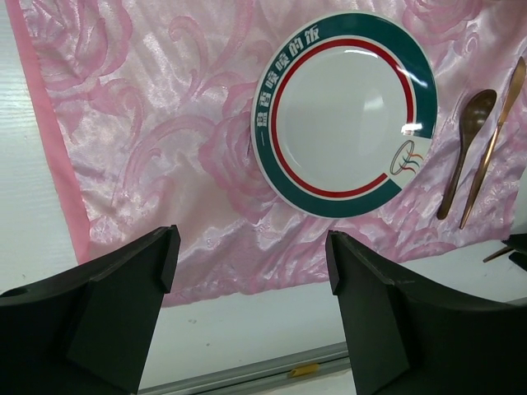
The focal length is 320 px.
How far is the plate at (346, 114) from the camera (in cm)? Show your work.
Physical span ≈ 19.6 cm
Edges: (301, 210), (386, 20)
Span in pixels = √((386 - 301)² + (210 - 20)²) = 208 px
Depth = focal length · physical span / span in pixels = 320 · 19.6 / 208 = 30.2 cm
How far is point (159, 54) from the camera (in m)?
0.27
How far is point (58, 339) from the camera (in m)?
0.07
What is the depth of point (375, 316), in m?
0.09
